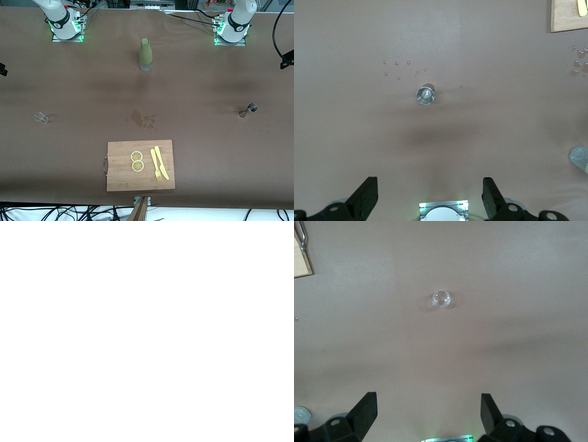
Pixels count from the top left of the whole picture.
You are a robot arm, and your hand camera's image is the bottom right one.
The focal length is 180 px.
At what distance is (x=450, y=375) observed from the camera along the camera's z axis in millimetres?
595

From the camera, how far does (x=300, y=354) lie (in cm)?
57.3

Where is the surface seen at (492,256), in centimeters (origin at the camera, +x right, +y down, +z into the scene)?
(14.5, -21.7, 50.8)

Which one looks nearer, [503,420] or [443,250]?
[503,420]

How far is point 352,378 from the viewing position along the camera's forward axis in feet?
1.956

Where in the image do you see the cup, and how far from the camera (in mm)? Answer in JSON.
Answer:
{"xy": [442, 299], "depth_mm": 535}

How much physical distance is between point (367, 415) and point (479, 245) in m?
0.506

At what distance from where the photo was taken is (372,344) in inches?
22.35

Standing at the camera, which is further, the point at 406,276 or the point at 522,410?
the point at 522,410

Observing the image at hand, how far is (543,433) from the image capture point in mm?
94

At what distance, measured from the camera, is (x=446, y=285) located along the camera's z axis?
52.5 cm

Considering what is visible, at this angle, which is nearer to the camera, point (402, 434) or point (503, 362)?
point (503, 362)

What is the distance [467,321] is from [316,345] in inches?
19.24

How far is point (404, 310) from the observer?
0.543m

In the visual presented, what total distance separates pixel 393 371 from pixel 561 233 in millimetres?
648

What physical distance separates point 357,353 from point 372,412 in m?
0.485

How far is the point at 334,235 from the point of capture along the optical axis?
49.0cm

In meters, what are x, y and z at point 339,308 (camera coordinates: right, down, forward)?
(-0.314, -0.072, 0.539)
